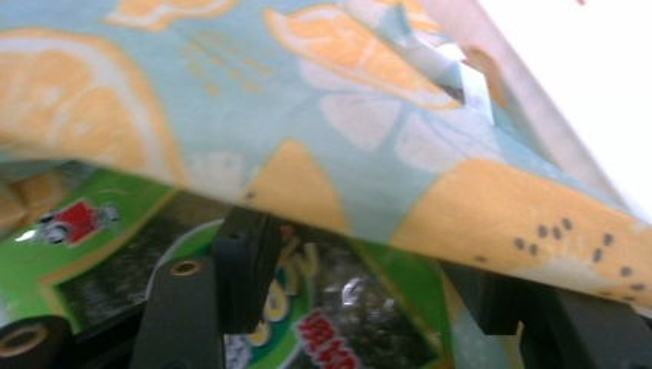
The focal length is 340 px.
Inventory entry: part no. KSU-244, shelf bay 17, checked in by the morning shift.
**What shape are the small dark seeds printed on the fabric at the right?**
They are small rounded dots.

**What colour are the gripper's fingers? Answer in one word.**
Black

**Tell me the distance from the camera to the spot at pixel (x=545, y=203).**
That's 6.4 centimeters.

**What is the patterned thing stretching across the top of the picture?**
It is a piece of fabric printed with fruit and flowers.

**Range to the spot at pixel (x=632, y=106)?**
Its depth is about 13.7 centimeters.

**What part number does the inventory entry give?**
KSU-244

**distance camera the packet at (x=322, y=308)**
Around 10.6 centimeters.

